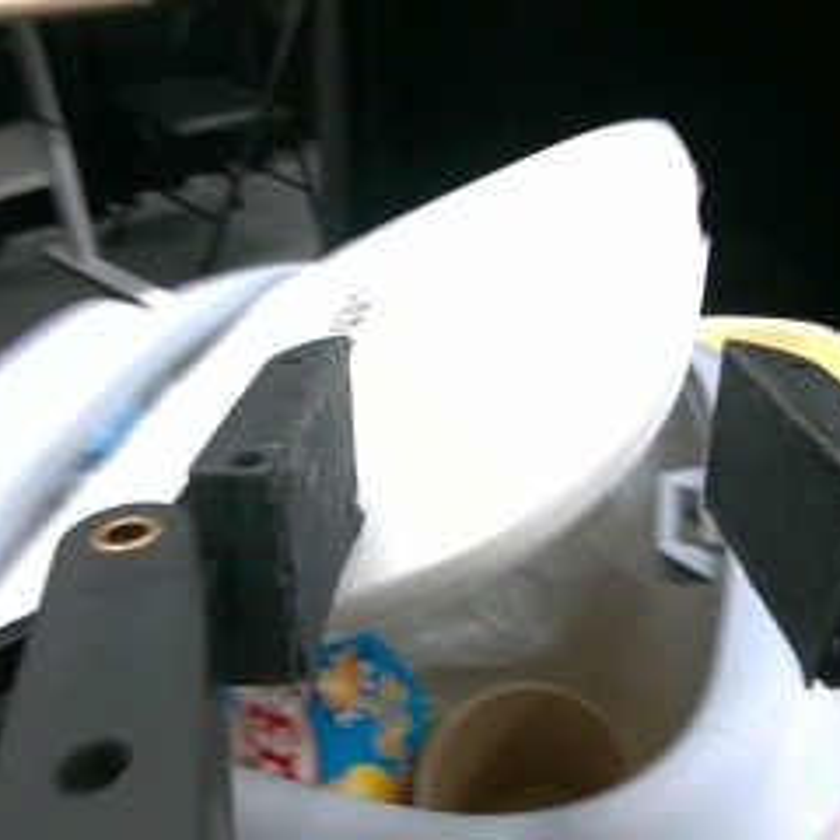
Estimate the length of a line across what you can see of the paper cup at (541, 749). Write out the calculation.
Physical span ≈ 7.2 cm
Endpoints: (425, 749), (621, 749)
Span in pixels = 621 - 425 = 196 px
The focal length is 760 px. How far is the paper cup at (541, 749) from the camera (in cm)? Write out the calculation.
Depth = focal length · physical span / span in pixels = 760 · 7.2 / 196 = 27.9 cm
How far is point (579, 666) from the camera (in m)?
0.300
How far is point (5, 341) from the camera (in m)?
1.776
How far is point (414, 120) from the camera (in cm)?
155.7
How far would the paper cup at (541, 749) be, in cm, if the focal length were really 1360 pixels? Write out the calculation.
Depth = focal length · physical span / span in pixels = 1360 · 7.2 / 196 = 50.0 cm
